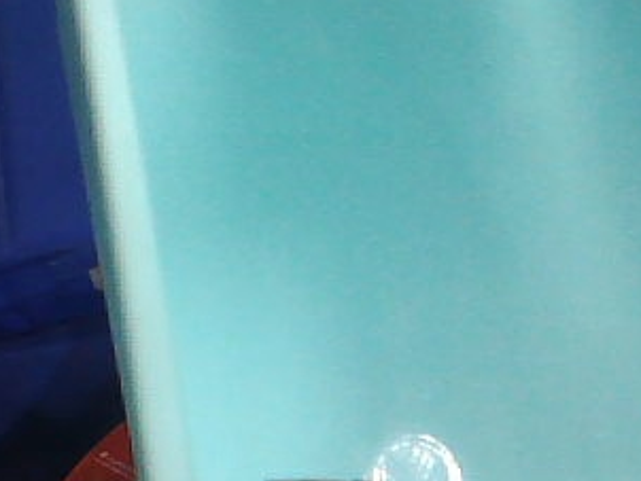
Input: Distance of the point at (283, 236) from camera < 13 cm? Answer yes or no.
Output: no
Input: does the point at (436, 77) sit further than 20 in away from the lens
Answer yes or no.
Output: no
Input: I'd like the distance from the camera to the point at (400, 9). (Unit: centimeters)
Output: The point at (400, 9) sits about 24.0 cm away.
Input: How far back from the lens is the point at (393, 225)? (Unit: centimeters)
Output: 22.1 cm.
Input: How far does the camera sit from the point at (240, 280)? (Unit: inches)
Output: 8.4 in from the camera.
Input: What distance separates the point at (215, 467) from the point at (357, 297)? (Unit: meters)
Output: Straight line: 0.045 m.
